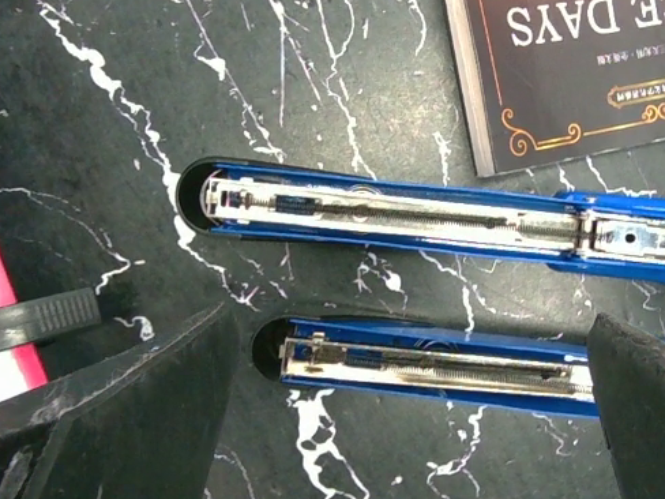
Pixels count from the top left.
> For my depth test, please say which of the surface at x=611, y=352 and the surface at x=59, y=301 is the farther object.
The surface at x=59, y=301
> what's the real distance the surface at x=449, y=243 to the surface at x=611, y=352
~8.6cm
> What's the range from the camera to the surface at x=449, y=243?
~20.4cm
